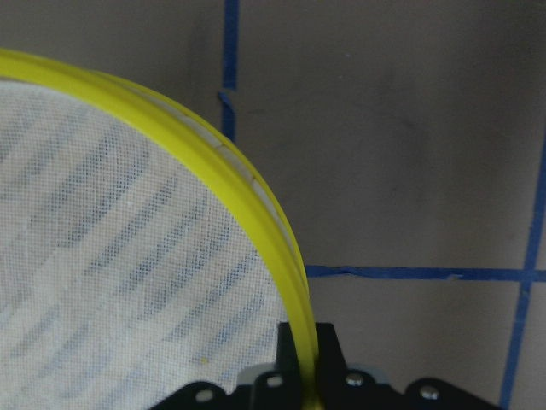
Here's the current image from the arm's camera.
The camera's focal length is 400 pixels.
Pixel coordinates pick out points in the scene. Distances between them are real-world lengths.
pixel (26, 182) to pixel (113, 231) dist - 3.6 cm
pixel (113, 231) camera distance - 15.2 cm
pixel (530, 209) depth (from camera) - 30.0 cm
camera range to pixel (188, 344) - 16.1 cm
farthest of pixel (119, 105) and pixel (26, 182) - pixel (26, 182)
